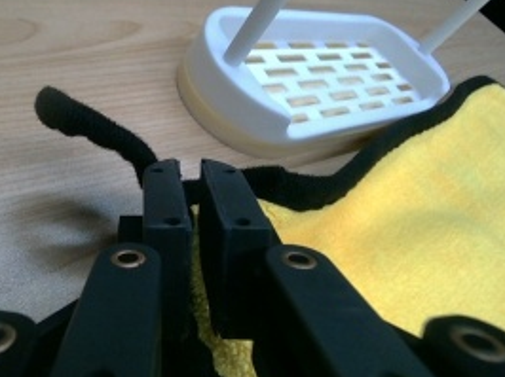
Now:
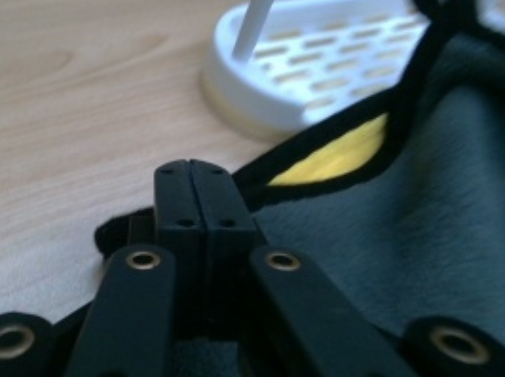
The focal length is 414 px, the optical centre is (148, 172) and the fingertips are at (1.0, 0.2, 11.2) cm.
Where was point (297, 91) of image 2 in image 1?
[282, 104]
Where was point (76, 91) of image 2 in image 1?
[44, 70]
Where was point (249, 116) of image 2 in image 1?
[232, 123]
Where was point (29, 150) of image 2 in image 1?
out of view
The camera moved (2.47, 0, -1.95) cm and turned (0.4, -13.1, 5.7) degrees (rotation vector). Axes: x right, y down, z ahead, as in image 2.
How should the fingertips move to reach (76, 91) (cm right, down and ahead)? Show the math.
In image 1: (44, 70)
Lens distortion: small
Without the rotation = (44, 70) rotated by (-0.4, 13.1, -5.7) degrees = (132, 82)
Shift in x = 132 − 76 = 56 px
Pixels from centre = 132 − 148 = -16 px
Depth = (focal length × move right − pixels from centre × move ahead) ÷ shift = (414 × 2.47 − (-16) × (-1.95)) ÷ 56 = (1022.58 − 31.2) ÷ 56 = 991.38 ÷ 56 = 17.7 cm
Right of the camera = (x − centre x) × depth ÷ focal length = (76 − 148) × 17.7 ÷ 414 = -3.1 cm
Down from the camera = (y − centre y) × depth ÷ focal length = (91 − 172) × 17.7 ÷ 414 = -3.5 cm
Offset = (right, down, depth) − fingertips = (-3.1, -3.5, 17.7) − (1.0, 0.2, 11.2) = (-4.1, -3.7, 6.5) cm
If I closed now, would that point be between the fingertips? no
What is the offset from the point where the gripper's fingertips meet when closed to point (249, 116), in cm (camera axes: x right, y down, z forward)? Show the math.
In image 1: (232, 123)
Lens distortion: small
Without the rotation = (232, 123) rotated by (-0.4, 13.1, -5.7) degrees = (331, 109)
Shift in x = 331 − 249 = 82 px
Pixels from centre = 331 − 148 = 183 px
Depth = (focal length × move right − pixels from centre × move ahead) ÷ shift = (414 × 2.47 − 183 × (-1.95)) ÷ 82 = (1022.58 − (-356.85)) ÷ 82 = 1379.43 ÷ 82 = 16.8 cm
Right of the camera = (x − centre x) × depth ÷ focal length = (249 − 148) × 16.8 ÷ 414 = 4.1 cm
Down from the camera = (y − centre y) × depth ÷ focal length = (116 − 172) × 16.8 ÷ 414 = -2.3 cm
Offset = (right, down, depth) − fingertips = (4.1, -2.3, 16.8) − (1.0, 0.2, 11.2) = (3.1, -2.5, 5.6) cm
If I closed now, would that point be between the fingertips? no
